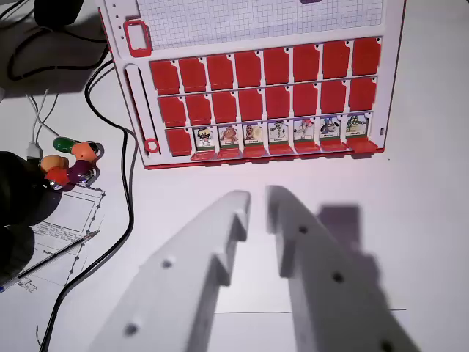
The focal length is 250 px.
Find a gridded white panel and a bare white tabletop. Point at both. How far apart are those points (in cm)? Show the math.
Gridded white panel: at (256, 15), depth ≈ 26.0 cm
Bare white tabletop: at (418, 220), depth ≈ 29.7 cm
Offset across the image ≈ 28.9 cm
Depth offset = 29.7 - 26.0 = 3.7 cm
Distance = √(offset across the image² + depth offset²) = √(28.9² + 3.7²) = 29.1 cm
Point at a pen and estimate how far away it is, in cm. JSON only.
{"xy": [57, 254], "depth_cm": 31.5}
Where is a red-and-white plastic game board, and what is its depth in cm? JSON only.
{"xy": [264, 81], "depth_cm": 28.8}
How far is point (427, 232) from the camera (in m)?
0.292
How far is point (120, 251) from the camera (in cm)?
31.1
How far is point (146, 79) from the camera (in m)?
0.289
